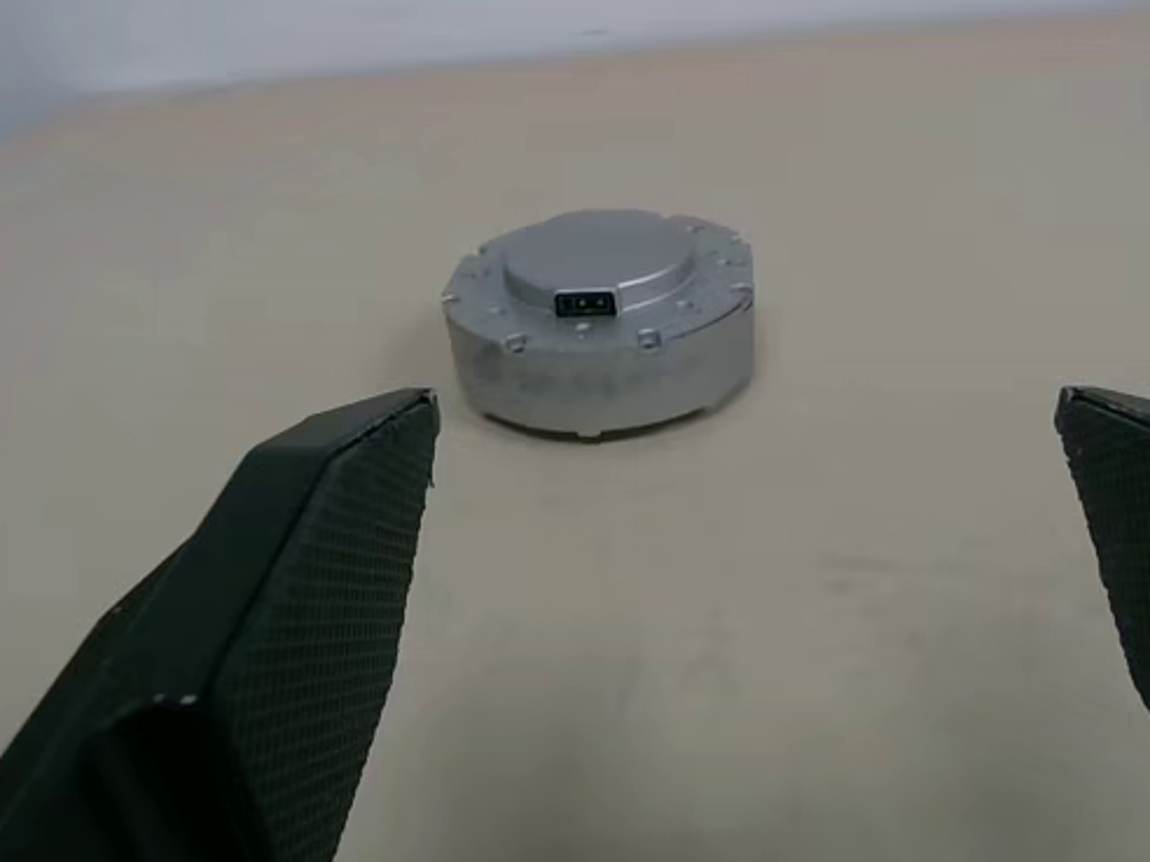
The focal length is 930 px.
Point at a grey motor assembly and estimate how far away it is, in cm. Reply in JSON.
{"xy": [594, 321], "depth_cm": 23.3}
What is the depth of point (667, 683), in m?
0.17
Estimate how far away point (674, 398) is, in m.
0.23
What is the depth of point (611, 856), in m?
0.13
